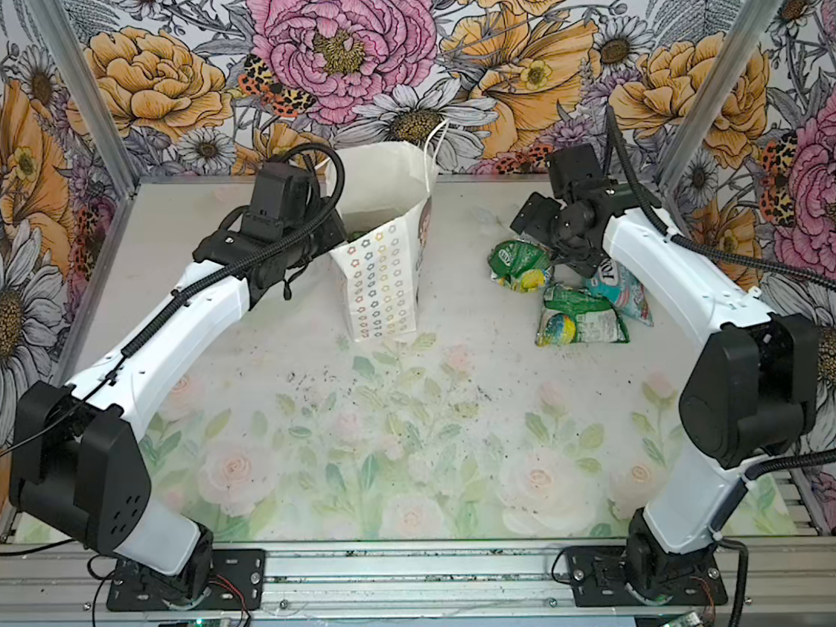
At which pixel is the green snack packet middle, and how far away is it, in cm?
(596, 321), 95.5 cm
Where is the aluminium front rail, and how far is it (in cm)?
(327, 601), 74.7 cm
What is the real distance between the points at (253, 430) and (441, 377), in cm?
31.6
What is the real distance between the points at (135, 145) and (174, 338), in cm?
82.9
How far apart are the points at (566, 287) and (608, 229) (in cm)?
37.2
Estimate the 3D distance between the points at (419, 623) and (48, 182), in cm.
89.5
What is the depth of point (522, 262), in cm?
102.5
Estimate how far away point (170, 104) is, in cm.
113.1
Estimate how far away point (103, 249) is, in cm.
118.0
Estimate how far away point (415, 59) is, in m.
1.05
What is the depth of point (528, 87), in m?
1.10
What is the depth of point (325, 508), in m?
0.82
